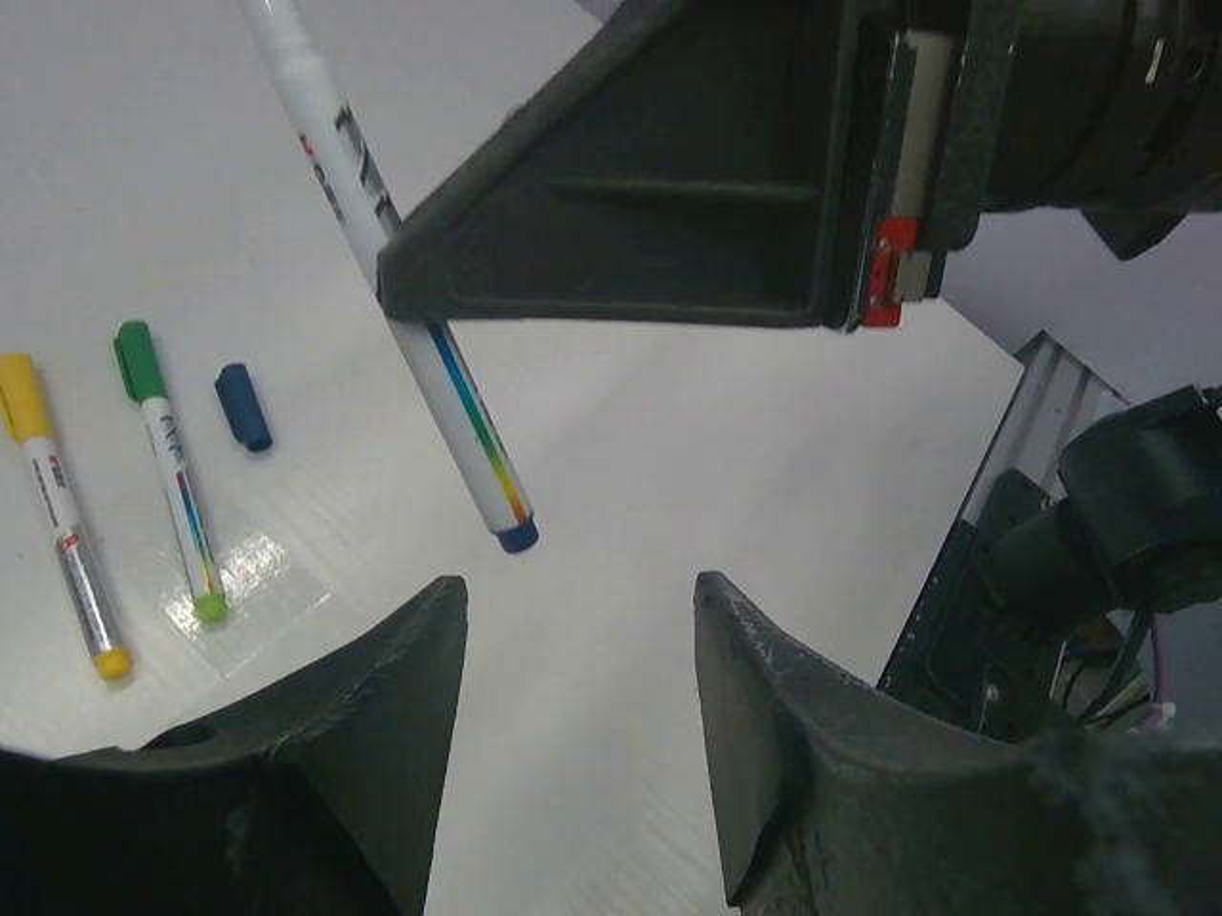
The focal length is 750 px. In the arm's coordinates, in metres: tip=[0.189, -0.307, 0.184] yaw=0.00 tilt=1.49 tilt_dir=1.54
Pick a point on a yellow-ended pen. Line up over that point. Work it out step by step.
Yellow-ended pen: at (23, 401)
Spot straight below the gripper: (435, 790)
Gap right in the picture ~ -0.179 m
Gap up in the picture ~ 0.121 m
Picture right, in the arm's axes = (cos(yaw), sin(yaw)) = (cos(0.00), sin(0.00)) = (1.000, 0.000)
Picture up, in the arm's axes = (-sin(yaw), cos(yaw)) = (0.000, 1.000)
Move = gap right * picture right + gap up * picture up = -0.179 * (1.000, 0.000) + 0.121 * (0.000, 1.000) = (-0.179, 0.121) m
Target = tip + move = (0.189, -0.307) + (-0.179, 0.121) = (0.010, -0.186) m
Distance to move = sqrt((-0.179)**2 + 0.121**2) = 0.216 m
Already lined up (within 0.02 m)? 0.216 >= 0.02, so no
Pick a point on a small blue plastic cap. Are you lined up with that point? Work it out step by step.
Small blue plastic cap: at (235, 390)
Spot straight below the gripper: (435, 790)
Gap right in the picture ~ -0.111 m
Gap up in the picture ~ 0.150 m
Picture right, in the arm's axes = (cos(yaw), sin(yaw)) = (cos(0.00), sin(0.00)) = (1.000, 0.000)
Picture up, in the arm's axes = (-sin(yaw), cos(yaw)) = (0.000, 1.000)
Move = gap right * picture right + gap up * picture up = -0.111 * (1.000, 0.000) + 0.150 * (0.000, 1.000) = (-0.111, 0.150) m
Target = tip + move = (0.189, -0.307) + (-0.111, 0.150) = (0.078, -0.157) m
Distance to move = sqrt((-0.111)**2 + 0.150**2) = 0.187 m
Lined up (within 0.02 m)? 0.187 >= 0.02, so no
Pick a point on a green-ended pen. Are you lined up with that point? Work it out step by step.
Green-ended pen: at (134, 344)
Spot straight below the gripper: (435, 790)
Gap right in the picture ~ -0.154 m
Gap up in the picture ~ 0.160 m
Picture right, in the arm's axes = (cos(yaw), sin(yaw)) = (cos(0.00), sin(0.00)) = (1.000, 0.000)
Picture up, in the arm's axes = (-sin(yaw), cos(yaw)) = (0.000, 1.000)
Move = gap right * picture right + gap up * picture up = -0.154 * (1.000, 0.000) + 0.160 * (0.000, 1.000) = (-0.154, 0.160) m
Target = tip + move = (0.189, -0.307) + (-0.154, 0.160) = (0.035, -0.147) m
Distance to move = sqrt((-0.154)**2 + 0.160**2) = 0.222 m
Lined up (within 0.02 m)? 0.222 >= 0.02, so no
